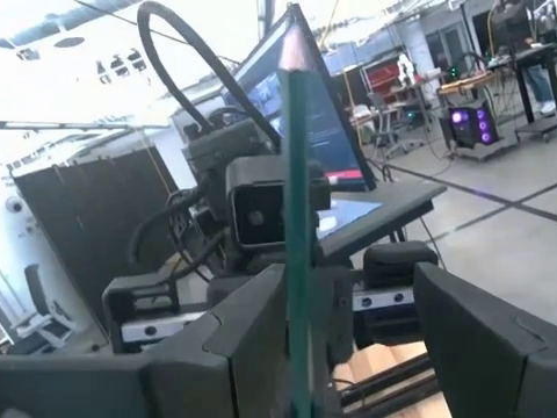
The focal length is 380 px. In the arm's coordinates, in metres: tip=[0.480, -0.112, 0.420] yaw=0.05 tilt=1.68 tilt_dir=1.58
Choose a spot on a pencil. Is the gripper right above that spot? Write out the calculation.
Pencil: pixel (296, 209)
Going straight down, the gripper lands at: (350, 274)
Offset right in the image ≈ -0.010 m
Offset up in the image ≈ 0.002 m
Image right, in the arm's axes = (cos(yaw), sin(yaw)) = (cos(0.05), sin(0.05)) = (0.999, 0.050)
Image up, in the arm's axes = (-sin(yaw), cos(yaw)) = (-0.050, 0.999)
Move = offset right * image right + offset up * image up = -0.010 * (0.999, 0.050) + 0.002 * (-0.050, 0.999) = (-0.010, 0.001) m
New position = tip + move = (0.480, -0.112) + (-0.010, 0.001) = (0.470, -0.111) m
Distance to move = sqrt((-0.010)^2 + 0.001^2) = 0.010 m
Lined up (within 0.02 m)? 0.010 < 0.02, so yes
